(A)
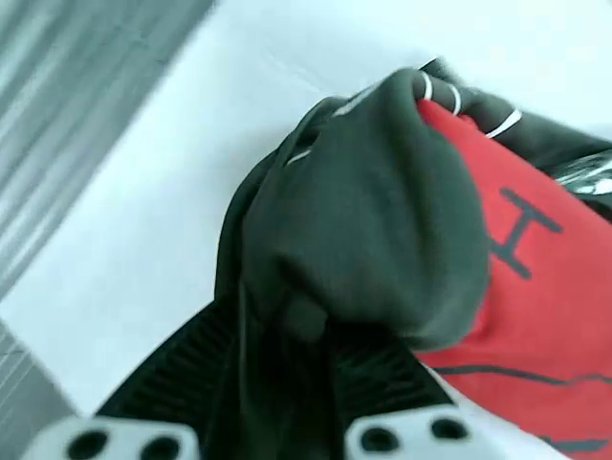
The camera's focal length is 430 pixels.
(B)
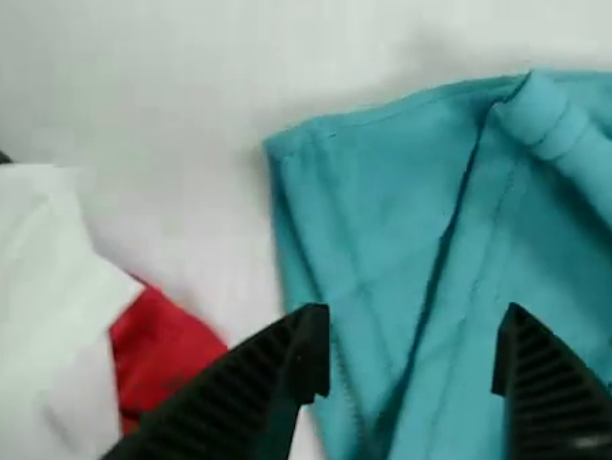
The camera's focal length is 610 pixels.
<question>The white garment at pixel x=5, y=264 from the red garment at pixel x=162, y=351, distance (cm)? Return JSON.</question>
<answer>{"estimate_cm": 4.7}</answer>
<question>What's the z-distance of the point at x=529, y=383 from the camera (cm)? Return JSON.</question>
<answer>{"estimate_cm": 9.9}</answer>
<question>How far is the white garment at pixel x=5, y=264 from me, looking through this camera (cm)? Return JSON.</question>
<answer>{"estimate_cm": 16.8}</answer>
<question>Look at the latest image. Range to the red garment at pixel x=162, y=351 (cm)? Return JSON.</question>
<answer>{"estimate_cm": 18.0}</answer>
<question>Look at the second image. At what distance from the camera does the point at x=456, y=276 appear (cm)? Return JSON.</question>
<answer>{"estimate_cm": 18.7}</answer>
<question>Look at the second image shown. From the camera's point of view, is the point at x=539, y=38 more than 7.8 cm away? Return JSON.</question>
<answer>{"estimate": true}</answer>
